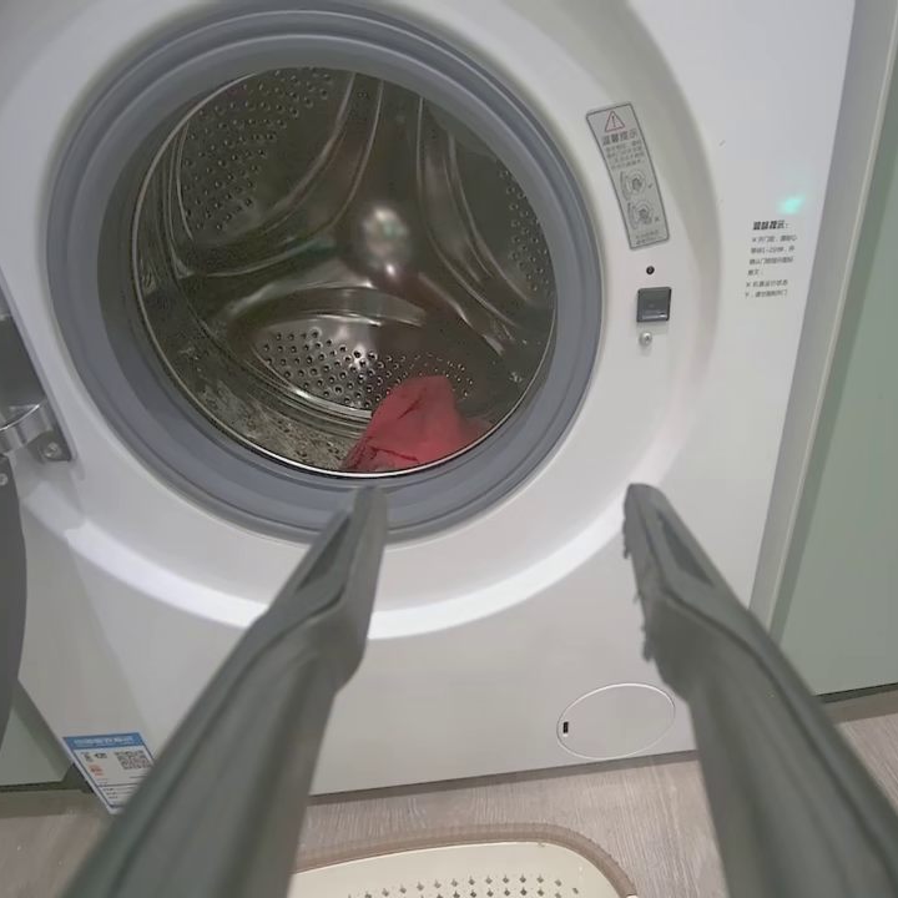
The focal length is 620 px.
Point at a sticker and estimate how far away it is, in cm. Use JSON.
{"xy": [617, 132], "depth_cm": 35.2}
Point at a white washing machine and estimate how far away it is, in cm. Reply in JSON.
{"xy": [273, 210], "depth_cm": 67.7}
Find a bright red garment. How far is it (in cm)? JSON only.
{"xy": [418, 432], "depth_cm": 63.7}
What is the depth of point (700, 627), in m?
0.073
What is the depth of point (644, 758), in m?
0.657
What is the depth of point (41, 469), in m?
0.413
